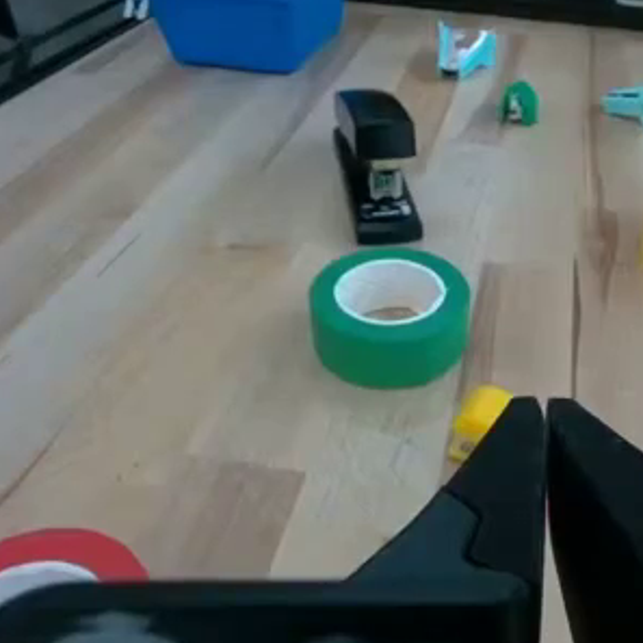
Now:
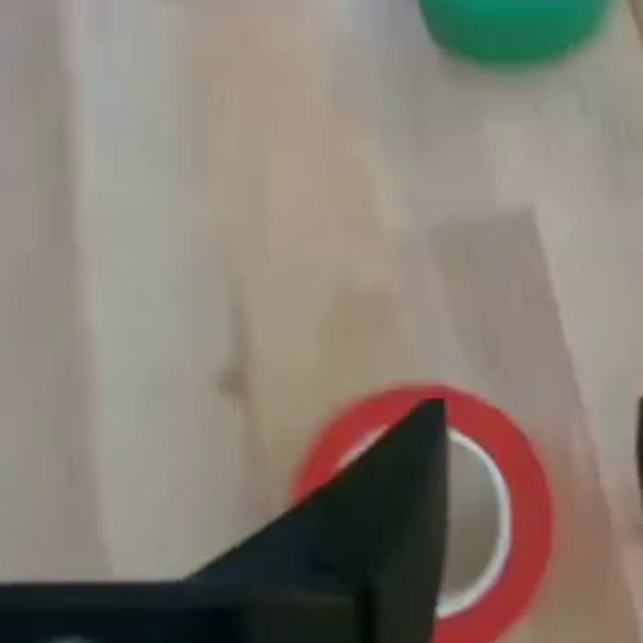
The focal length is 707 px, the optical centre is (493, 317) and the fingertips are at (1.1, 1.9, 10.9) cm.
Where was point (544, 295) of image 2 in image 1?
[274, 533]
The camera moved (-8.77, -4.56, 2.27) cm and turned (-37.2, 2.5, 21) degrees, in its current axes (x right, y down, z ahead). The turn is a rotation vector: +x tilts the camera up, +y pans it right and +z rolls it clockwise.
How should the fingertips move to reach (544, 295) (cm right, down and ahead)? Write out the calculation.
Same point in image 1: (274, 533)
Lens distortion: small
Without the rotation = (274, 533) rotated by (37.2, -2.5, -21) degrees = (250, 140)
Parallax in x = 250 - 544 = -294 px
Pixels from centre = 250 - 493 = -243 px
Depth = (focal length * move right - pixels from centre * move ahead) / parallax = (707 * (-8.77) - (-243) * 2.27) / (-294) = (-6200.39 - (-551.61)) / (-294) = -5648.78 / (-294) = 19.2 cm
Right of the camera = (x - centre x) * depth / focal length = (544 - 493) * 19.2 / 707 = 1.4 cm
Down from the camera = (y - centre y) * depth / focal length = (295 - 317) * 19.2 / 707 = -0.6 cm
From the fingertips = (right, down, depth) - fingertips = (1.4, -0.6, 19.2) - (1.1, 1.9, 10.9) = (0.3, -2.5, 8.3) cm
Between the fingers? no
